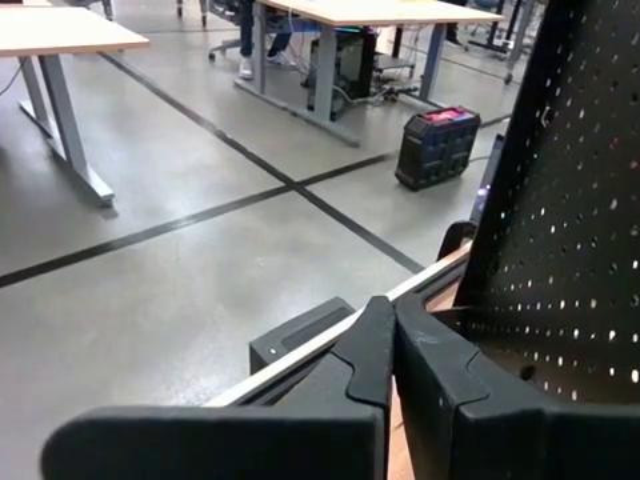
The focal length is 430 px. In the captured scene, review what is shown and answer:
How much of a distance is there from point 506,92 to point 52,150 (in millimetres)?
3711

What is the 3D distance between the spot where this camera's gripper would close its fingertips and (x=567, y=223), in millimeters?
231

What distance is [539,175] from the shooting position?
0.333 meters

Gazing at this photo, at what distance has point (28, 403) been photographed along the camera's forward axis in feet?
4.123

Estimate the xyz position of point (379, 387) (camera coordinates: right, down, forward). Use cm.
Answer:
(0.9, 2.1, 6.2)

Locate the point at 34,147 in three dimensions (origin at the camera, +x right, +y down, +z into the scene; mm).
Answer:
(-1570, -511, 2502)

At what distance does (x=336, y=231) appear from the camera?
6.707ft

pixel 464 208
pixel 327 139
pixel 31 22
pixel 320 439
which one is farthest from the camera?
pixel 327 139

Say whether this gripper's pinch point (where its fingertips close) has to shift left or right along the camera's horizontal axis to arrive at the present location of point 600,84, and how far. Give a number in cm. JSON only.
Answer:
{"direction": "right", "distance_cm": 15.8}

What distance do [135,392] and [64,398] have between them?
18.6cm

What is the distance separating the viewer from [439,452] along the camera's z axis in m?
0.066

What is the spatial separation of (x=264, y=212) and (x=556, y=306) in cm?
191.2

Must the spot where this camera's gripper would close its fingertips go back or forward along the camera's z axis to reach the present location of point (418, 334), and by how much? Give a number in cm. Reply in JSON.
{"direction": "back", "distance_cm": 2.6}

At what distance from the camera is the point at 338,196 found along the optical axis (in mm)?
2309

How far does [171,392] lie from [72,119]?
1476 mm

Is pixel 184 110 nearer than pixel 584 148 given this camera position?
No

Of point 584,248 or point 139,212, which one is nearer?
point 584,248

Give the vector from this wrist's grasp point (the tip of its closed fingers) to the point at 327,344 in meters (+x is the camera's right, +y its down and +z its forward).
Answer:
(-0.011, 0.089, 0.344)

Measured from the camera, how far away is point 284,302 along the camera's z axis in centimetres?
163.7

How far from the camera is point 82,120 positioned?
2842 mm

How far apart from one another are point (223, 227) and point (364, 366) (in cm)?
198.9

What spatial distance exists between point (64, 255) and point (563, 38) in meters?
1.895

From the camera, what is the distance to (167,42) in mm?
4588

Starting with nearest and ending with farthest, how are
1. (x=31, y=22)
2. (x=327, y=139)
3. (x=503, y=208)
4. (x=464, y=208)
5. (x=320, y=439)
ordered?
(x=320, y=439), (x=503, y=208), (x=31, y=22), (x=464, y=208), (x=327, y=139)

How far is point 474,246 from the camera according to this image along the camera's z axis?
43.3 centimetres

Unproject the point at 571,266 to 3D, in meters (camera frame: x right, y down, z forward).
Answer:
(0.164, 0.017, 0.269)

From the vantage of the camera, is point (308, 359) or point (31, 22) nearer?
point (308, 359)
